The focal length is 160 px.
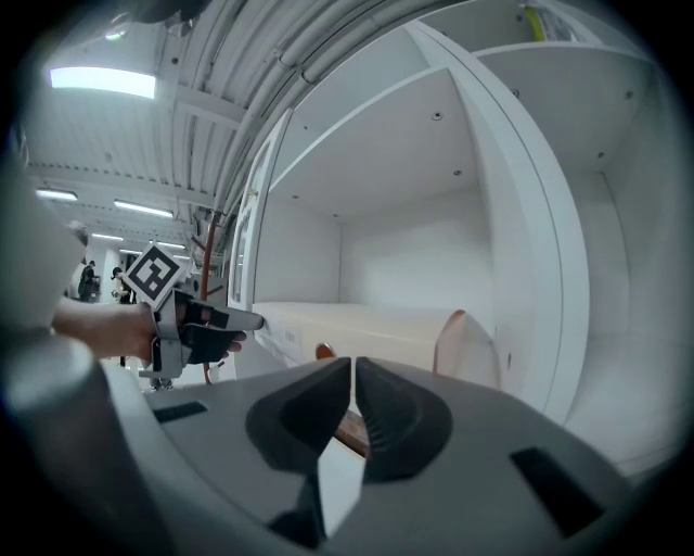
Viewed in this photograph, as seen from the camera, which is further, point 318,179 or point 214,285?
point 214,285

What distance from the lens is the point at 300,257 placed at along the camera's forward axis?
391 millimetres

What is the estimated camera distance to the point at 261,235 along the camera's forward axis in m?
0.32

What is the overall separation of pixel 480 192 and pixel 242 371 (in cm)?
86.0

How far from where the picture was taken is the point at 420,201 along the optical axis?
1.102 ft

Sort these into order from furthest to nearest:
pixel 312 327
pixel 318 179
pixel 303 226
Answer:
pixel 303 226 → pixel 318 179 → pixel 312 327

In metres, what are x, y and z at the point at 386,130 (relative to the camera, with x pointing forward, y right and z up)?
(0.175, 0.047, 0.195)

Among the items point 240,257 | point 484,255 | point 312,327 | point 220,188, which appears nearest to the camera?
point 312,327

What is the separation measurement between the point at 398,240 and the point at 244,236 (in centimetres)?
43.7

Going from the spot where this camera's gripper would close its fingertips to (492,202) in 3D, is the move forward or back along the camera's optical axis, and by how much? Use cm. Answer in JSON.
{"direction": "forward", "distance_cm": 5.3}

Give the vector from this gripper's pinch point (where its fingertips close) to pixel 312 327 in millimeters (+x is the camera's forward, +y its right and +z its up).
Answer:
(38, -29, 6)

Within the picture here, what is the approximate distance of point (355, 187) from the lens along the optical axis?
0.31 m

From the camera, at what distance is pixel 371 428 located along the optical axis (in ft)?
0.26

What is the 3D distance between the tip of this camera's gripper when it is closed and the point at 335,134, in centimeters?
26.2

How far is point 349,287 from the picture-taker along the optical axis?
45.5cm

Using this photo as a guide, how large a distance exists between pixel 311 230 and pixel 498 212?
0.39 metres

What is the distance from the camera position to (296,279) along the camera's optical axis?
0.38 metres

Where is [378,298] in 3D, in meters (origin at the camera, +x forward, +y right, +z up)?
(0.391, 0.066, -0.054)

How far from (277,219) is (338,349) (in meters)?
0.33

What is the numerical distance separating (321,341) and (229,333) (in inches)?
5.30

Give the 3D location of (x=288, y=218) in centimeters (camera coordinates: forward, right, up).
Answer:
(36.9, -15.0, 13.7)

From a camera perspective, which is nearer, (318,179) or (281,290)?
(318,179)

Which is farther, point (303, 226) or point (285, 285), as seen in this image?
point (303, 226)

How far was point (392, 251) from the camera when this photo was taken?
0.38m

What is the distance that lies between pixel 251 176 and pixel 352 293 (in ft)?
1.86

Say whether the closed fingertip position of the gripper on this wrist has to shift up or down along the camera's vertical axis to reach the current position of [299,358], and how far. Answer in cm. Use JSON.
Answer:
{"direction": "down", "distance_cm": 3.5}

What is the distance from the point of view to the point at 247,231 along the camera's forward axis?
33.7cm
